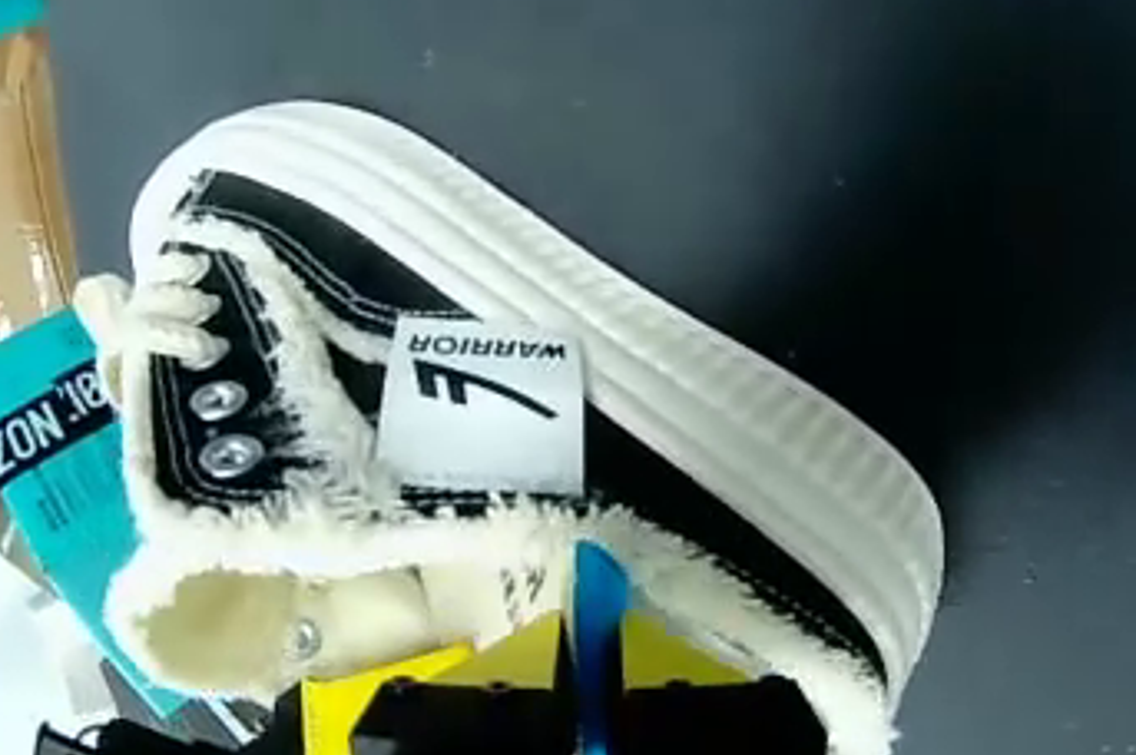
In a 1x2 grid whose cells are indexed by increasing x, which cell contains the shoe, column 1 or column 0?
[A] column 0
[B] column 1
[A] column 0

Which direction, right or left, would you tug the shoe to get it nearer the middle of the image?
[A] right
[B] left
[A] right

